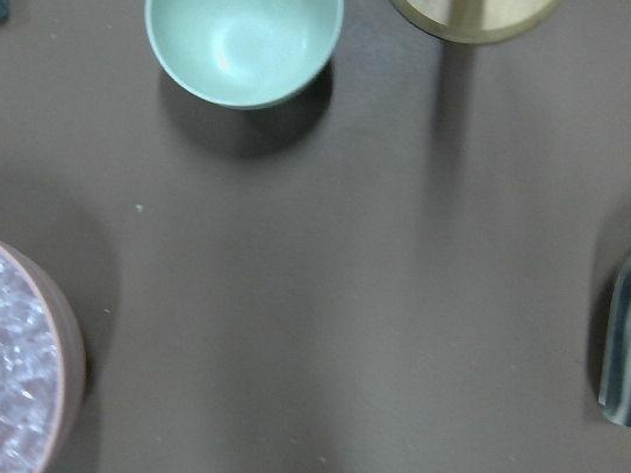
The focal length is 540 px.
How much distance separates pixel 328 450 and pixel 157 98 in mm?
296

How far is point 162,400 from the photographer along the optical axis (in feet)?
1.307

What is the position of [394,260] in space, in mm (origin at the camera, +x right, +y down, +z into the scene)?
(58, 18, 398)

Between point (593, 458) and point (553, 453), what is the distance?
0.027m

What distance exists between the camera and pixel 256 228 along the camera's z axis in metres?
0.405

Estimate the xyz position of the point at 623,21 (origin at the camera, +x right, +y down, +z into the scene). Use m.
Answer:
(0.227, -0.159, 0.402)

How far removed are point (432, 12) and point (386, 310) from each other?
0.223 m

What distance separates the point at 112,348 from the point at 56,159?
0.505 ft

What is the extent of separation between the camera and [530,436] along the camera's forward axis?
383 mm

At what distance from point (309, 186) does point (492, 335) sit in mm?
171

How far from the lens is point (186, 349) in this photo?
0.400 m

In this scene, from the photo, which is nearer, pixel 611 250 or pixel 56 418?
pixel 56 418

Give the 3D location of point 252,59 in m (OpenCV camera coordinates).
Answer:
(-0.048, -0.134, 0.406)

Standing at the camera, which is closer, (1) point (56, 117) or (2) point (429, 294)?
(2) point (429, 294)

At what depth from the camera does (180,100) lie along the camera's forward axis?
0.416 meters

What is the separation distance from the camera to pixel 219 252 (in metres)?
0.405

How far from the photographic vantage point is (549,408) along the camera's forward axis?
0.384 m

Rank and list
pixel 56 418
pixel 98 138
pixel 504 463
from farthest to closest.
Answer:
pixel 98 138
pixel 504 463
pixel 56 418

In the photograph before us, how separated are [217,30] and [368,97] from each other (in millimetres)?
125

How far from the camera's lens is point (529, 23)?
15.75 inches

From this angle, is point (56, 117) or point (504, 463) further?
point (56, 117)

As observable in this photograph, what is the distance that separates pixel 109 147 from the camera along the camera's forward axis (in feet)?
1.364

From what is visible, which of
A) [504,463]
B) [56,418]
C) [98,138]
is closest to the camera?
[56,418]
